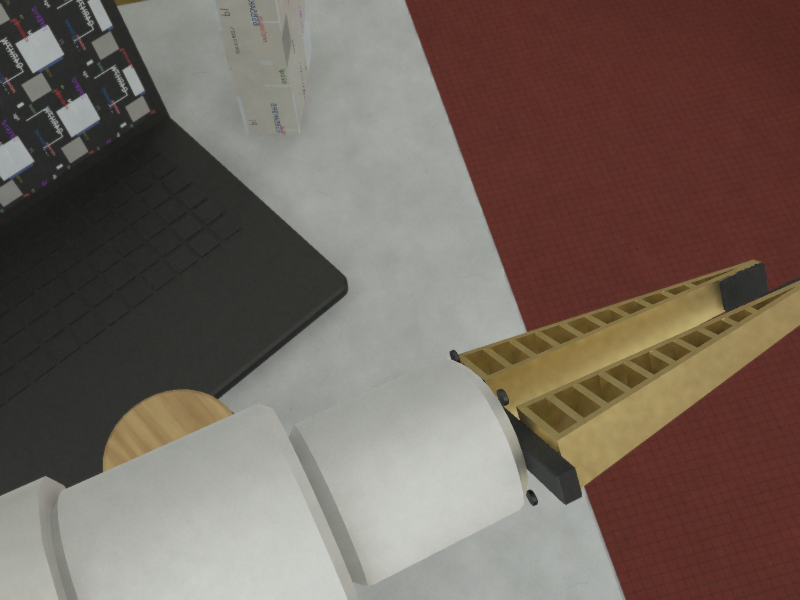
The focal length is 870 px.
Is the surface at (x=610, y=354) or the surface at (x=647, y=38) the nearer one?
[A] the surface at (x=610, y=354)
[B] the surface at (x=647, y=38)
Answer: [A]
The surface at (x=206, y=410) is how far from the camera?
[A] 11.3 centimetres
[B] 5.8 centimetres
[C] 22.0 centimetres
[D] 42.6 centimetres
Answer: [D]
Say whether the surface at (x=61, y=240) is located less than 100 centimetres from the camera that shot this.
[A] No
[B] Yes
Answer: [B]
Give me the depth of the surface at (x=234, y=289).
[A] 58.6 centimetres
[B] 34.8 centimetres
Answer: [A]
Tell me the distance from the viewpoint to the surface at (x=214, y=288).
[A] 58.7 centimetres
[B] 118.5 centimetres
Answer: [A]
